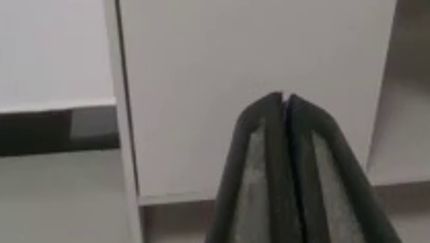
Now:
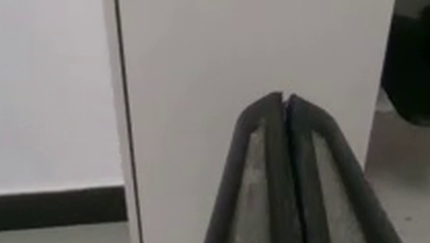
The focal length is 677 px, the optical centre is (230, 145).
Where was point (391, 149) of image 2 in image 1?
[413, 58]
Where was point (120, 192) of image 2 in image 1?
[112, 111]
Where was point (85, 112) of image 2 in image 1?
[71, 14]
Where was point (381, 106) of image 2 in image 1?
out of view
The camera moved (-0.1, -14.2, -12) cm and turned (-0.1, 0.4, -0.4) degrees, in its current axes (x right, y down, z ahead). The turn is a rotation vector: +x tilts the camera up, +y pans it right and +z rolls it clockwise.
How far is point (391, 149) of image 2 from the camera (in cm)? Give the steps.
Same point in image 1: (413, 58)
Lens distortion: small
With the camera's turn undone = (413, 58) rotated by (0.1, -0.4, 0.4) degrees = (409, 58)
Parallax in y = 58 - 149 = -91 px
Pixels from centre = 58 - 145 = -87 px
Depth = (focal length * move down - pixels from centre * move ahead) / parallax = (677 * (-14.2) - (-87) * (-12)) / (-91) = (-9613.4 - 1044) / (-91) = -10657.4 / (-91) = 117.1 cm
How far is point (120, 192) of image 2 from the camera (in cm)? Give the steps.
Same point in image 1: (112, 111)
Lens distortion: small
With the camera's turn undone = (112, 111) rotated by (0.1, -0.4, 0.4) degrees = (107, 109)
Parallax in y = 109 - 192 = -83 px
Pixels from centre = 109 - 145 = -36 px
Depth = (focal length * move down - pixels from centre * move ahead) / parallax = (677 * (-14.2) - (-36) * (-12)) / (-83) = (-9613.4 - 432) / (-83) = -10045.4 / (-83) = 121.0 cm
